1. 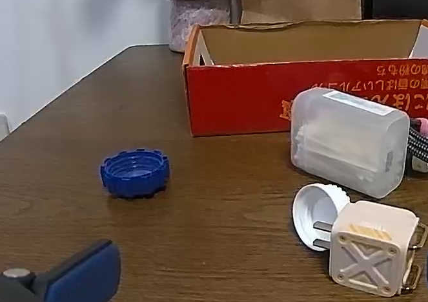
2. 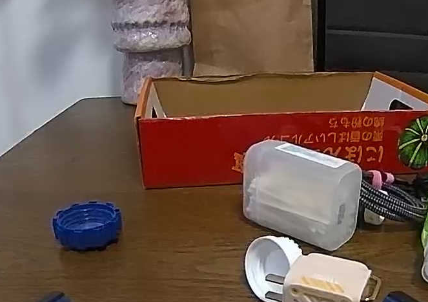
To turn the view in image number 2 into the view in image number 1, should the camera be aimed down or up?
down
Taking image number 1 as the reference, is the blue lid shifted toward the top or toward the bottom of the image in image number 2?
toward the bottom
